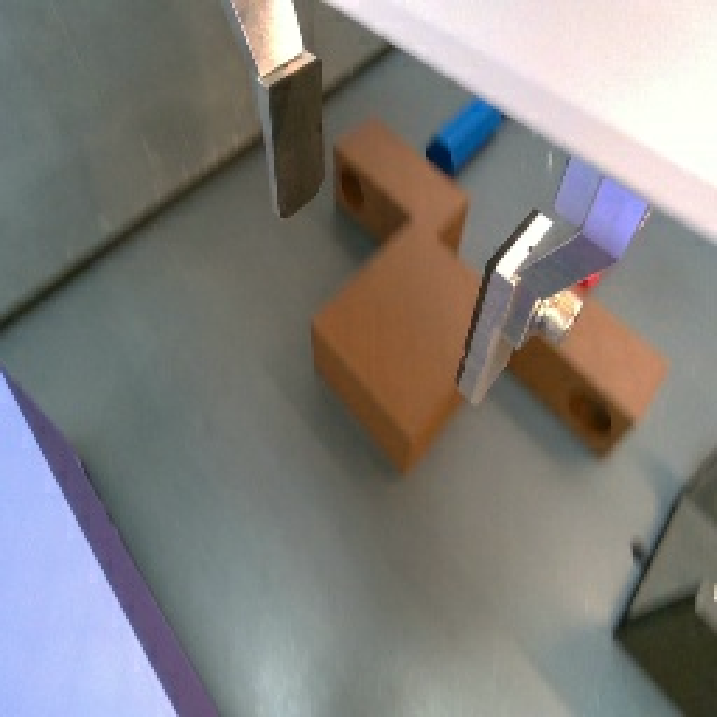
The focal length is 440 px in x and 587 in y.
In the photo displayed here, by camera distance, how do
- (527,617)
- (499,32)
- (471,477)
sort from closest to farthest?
1. (499,32)
2. (527,617)
3. (471,477)

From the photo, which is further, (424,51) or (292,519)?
(292,519)

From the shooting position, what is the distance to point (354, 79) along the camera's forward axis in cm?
32.2

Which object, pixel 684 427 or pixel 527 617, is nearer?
pixel 527 617

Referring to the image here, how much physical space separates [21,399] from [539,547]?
20.5 centimetres

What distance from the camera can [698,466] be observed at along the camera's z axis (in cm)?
19.6

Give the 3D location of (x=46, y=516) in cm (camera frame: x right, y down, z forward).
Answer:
(-9.1, 3.5, 13.0)

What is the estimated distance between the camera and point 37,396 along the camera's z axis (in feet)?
0.686

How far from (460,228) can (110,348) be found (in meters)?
0.189

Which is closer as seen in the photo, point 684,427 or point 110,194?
point 684,427

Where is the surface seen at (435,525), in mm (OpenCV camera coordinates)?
(36, 52, 186)

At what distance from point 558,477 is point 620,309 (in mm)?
90

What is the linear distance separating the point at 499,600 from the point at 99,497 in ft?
0.563

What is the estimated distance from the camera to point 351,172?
0.251 meters

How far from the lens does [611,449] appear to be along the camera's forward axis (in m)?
0.202

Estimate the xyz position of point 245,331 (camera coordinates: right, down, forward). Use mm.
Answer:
(-54, -11, 227)

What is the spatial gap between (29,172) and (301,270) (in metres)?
0.142

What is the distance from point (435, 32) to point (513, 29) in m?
0.013

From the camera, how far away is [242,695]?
0.159 meters

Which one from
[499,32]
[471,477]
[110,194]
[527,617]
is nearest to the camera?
[499,32]

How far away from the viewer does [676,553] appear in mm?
176

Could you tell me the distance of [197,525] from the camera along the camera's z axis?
18.5 centimetres

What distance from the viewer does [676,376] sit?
219 mm
